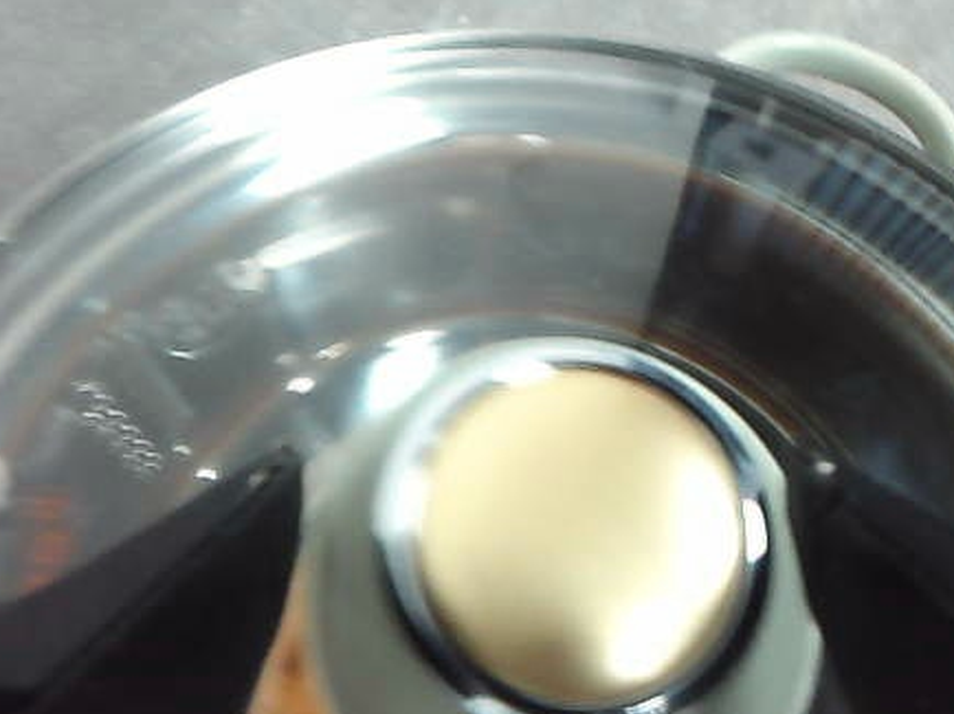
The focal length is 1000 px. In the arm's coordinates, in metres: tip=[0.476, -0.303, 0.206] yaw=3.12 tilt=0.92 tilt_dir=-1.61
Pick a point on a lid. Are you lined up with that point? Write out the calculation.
Lid: pixel (304, 262)
Where the gripper would land if it went straight down: (543, 475)
Gap right in the picture ≈ -0.051 m
Gap up in the picture ≈ 0.070 m
Picture right, in the arm's axes = (cos(yaw), sin(yaw)) = (cos(3.12), sin(3.12)) = (-1.000, 0.022)
Picture up, in the arm's axes = (-sin(yaw), cos(yaw)) = (-0.022, -1.000)
Move = gap right × picture right + gap up × picture up = -0.051 × (-1.000, 0.022) + 0.070 × (-0.022, -1.000) = (0.049, -0.071) m
Goal = tip + move = (0.476, -0.303) + (0.049, -0.071) = (0.525, -0.374) m
Distance to move = √(0.049² + (-0.071)²) = 0.086 m
Lined up (within 0.02 m)? 0.086 ≥ 0.02, so no
